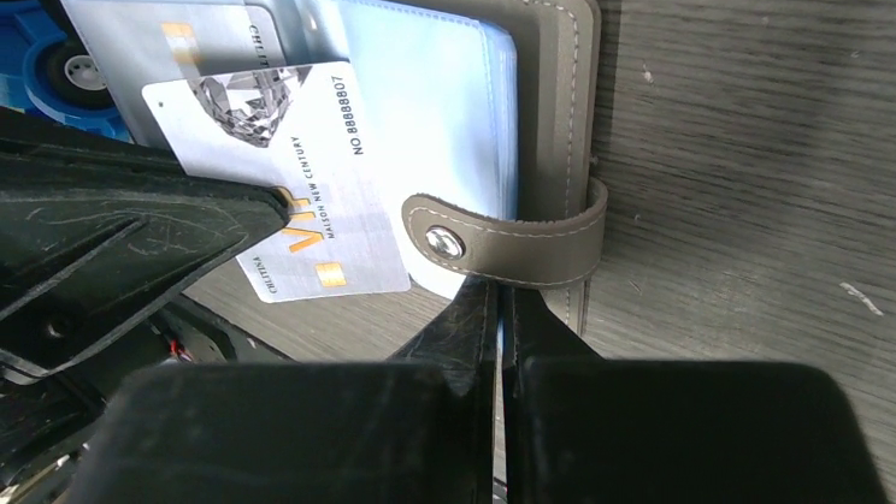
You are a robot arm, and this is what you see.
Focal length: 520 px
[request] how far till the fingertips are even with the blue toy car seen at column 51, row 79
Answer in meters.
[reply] 0.08 m
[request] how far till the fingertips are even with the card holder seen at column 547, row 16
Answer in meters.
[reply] 0.01 m
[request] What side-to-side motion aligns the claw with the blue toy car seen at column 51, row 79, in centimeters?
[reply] left 18 cm
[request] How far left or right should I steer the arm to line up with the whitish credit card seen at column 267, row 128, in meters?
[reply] left 0.06 m
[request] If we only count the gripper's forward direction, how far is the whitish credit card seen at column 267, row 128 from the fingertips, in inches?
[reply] 1 in
